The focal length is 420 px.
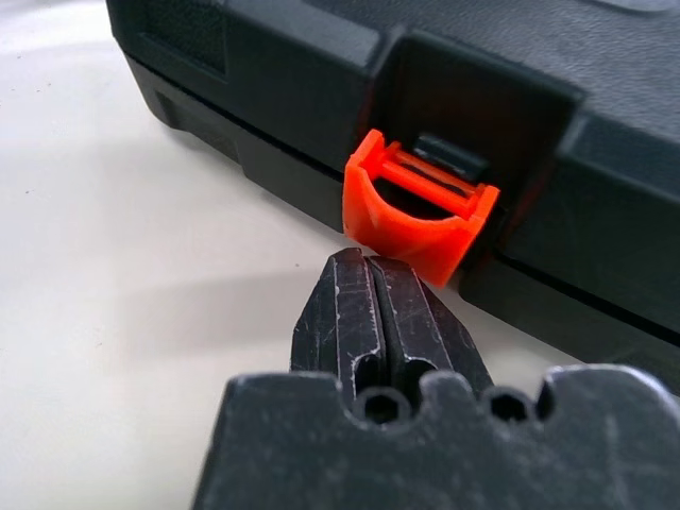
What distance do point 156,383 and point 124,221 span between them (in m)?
0.052

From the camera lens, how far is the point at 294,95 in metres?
0.091

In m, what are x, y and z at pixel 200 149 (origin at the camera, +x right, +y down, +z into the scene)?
(-0.047, -0.035, 0.143)

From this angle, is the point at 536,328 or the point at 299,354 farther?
the point at 536,328

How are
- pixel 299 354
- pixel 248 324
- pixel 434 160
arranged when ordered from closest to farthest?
pixel 299 354, pixel 434 160, pixel 248 324

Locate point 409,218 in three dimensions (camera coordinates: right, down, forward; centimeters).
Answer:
(1.3, -0.6, 7.8)

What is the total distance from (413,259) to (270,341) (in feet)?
0.147

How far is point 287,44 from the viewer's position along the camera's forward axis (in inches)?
3.27

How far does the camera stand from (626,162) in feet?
0.220

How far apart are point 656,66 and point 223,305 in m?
0.108

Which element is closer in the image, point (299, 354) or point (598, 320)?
point (299, 354)

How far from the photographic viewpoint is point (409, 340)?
0.062 meters

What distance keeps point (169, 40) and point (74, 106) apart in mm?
68

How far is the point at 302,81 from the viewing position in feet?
0.286

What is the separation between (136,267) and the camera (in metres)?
0.117

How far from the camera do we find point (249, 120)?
0.109m

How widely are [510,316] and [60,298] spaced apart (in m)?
0.118

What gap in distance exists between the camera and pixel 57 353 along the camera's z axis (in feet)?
0.336

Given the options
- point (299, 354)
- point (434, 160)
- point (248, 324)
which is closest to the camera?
point (299, 354)

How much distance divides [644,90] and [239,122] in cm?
9.1

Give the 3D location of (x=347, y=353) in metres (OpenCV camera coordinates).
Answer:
(0.001, 0.015, 0.060)

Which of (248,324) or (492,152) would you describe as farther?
(248,324)

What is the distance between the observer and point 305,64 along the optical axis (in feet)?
0.275
